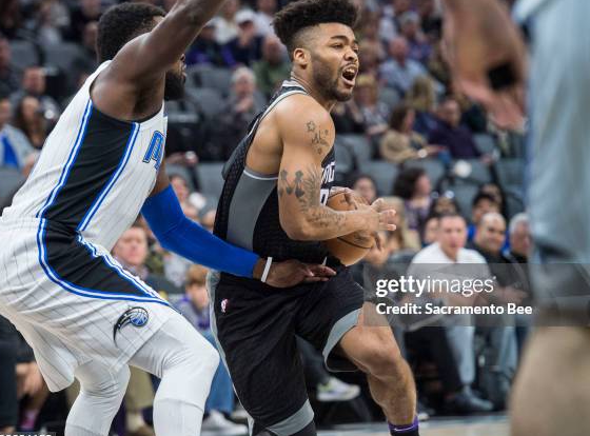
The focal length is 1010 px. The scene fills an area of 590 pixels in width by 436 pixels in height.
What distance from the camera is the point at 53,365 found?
4203 millimetres

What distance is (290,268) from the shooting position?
4.45 metres

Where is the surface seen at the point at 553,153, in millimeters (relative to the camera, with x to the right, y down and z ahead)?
(516, -129, 2008)

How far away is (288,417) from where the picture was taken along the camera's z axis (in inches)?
175

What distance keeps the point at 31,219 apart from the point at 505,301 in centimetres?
224

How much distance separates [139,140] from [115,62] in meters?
0.33

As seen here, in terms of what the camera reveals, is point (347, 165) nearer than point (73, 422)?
No

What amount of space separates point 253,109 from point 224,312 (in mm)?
6113

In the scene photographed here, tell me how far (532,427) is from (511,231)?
242 inches

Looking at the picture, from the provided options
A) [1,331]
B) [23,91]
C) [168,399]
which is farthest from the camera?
[23,91]

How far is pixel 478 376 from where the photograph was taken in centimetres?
775

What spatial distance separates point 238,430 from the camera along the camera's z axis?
7.39 meters

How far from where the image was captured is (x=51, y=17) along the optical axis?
1207cm

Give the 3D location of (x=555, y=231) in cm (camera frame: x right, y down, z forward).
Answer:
(52, 3, 201)

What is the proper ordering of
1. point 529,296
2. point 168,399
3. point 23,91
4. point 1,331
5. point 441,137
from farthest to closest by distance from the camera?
1. point 441,137
2. point 23,91
3. point 1,331
4. point 529,296
5. point 168,399

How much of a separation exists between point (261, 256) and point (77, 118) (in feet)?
3.33

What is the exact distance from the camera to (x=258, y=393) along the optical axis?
14.5 feet

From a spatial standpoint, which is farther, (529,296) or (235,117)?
(235,117)

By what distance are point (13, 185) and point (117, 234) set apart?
432 centimetres

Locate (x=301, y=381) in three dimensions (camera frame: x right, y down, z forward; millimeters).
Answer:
(31, 731, 4509)

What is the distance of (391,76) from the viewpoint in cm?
1390

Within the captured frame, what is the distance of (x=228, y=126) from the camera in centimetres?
1016

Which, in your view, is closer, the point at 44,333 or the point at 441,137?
the point at 44,333
